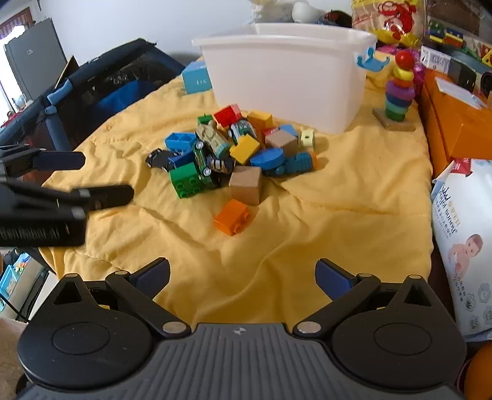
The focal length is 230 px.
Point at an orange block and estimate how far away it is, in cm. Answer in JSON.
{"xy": [231, 217], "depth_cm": 22.2}
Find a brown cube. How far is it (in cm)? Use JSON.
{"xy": [246, 183], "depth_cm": 22.9}
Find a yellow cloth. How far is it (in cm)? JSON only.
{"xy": [338, 215], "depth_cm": 21.2}
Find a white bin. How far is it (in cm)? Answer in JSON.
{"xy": [285, 80], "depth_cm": 27.6}
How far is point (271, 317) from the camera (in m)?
0.164
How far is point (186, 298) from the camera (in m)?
0.186
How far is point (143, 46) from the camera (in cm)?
65.7
